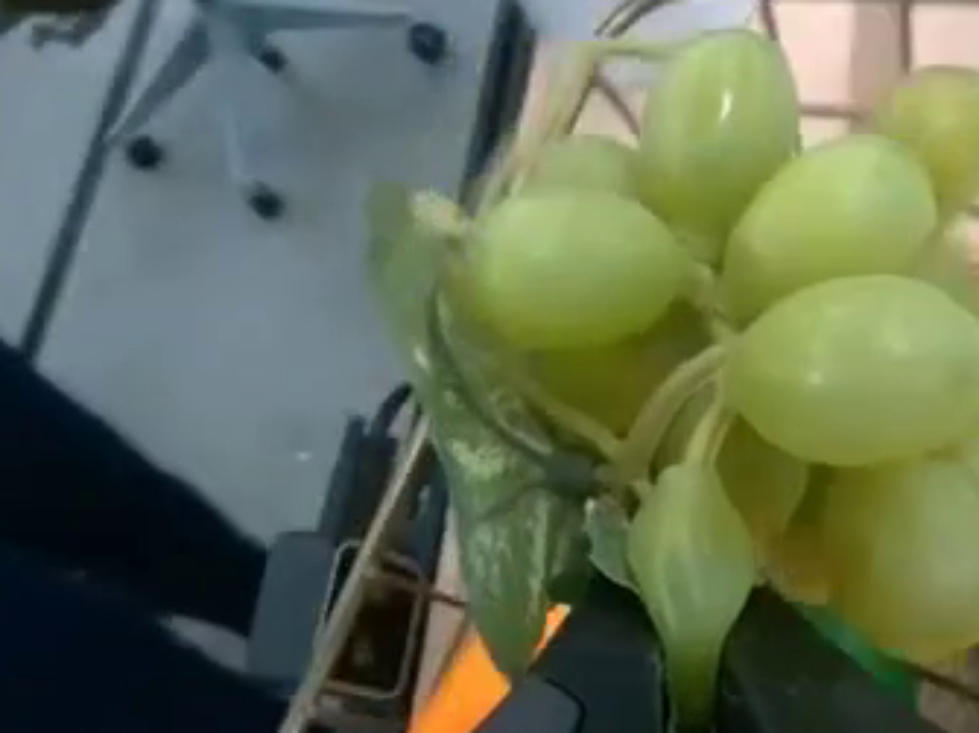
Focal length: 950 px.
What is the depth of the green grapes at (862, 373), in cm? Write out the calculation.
Actual span ≈ 1.8 cm
Endpoints: (862, 278), (862, 465)
Span in the image = 465 - 278 = 187 px
Depth = focal length × actual span / span in the image = 950 × 1.8 / 187 = 9.1 cm
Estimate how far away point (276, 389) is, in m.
1.372
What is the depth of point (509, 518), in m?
0.108
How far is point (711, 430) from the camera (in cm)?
9.9
